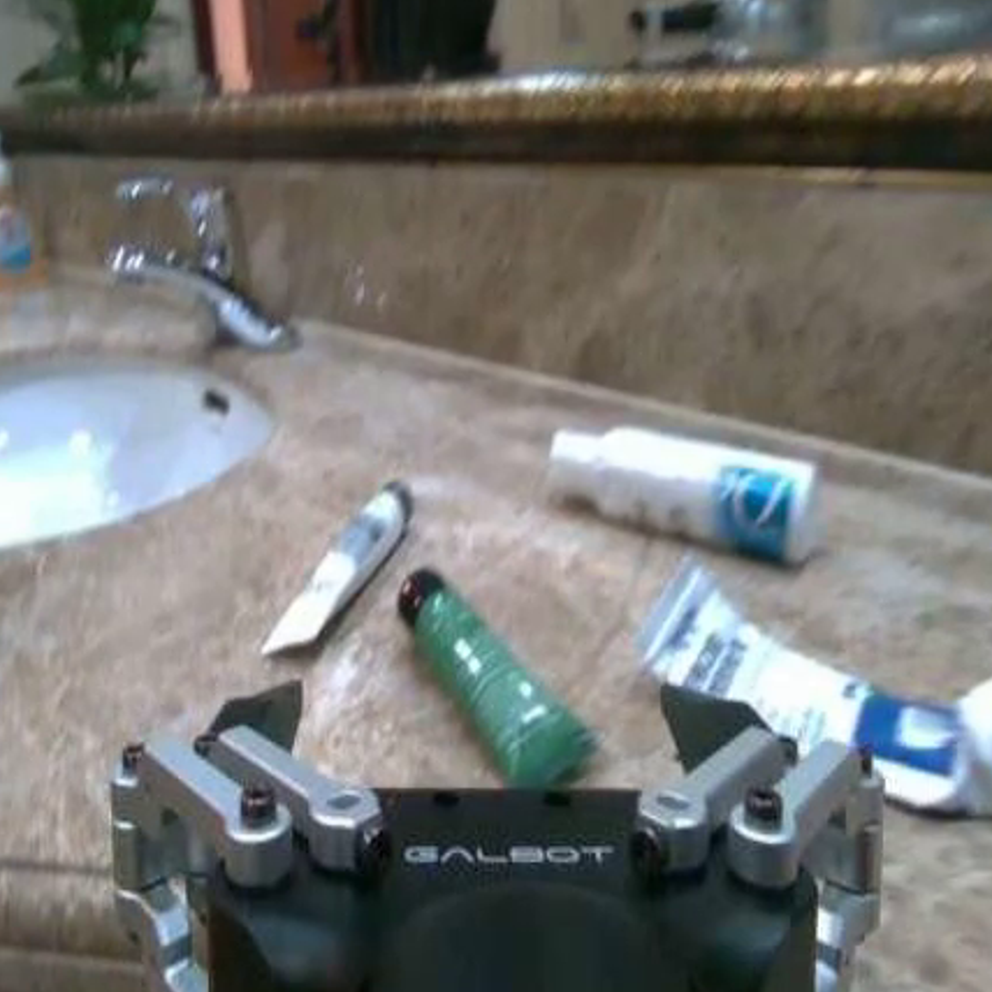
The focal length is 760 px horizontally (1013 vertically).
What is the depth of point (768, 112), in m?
0.47
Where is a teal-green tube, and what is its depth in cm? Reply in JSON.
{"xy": [538, 745], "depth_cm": 26.6}
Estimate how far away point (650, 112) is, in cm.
52.1
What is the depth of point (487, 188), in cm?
63.1
